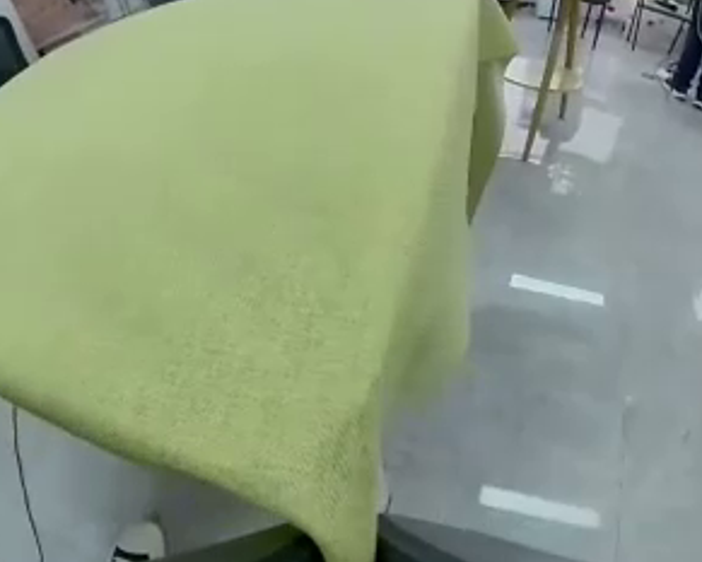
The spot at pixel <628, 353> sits 123.5 cm from the camera.
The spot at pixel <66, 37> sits 237.9 cm from the camera.
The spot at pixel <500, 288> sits 149.7 cm from the camera.
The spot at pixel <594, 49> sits 358.3 cm from the camera.
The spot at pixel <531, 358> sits 127.3 cm from the camera.
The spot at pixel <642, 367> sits 118.7 cm from the camera.
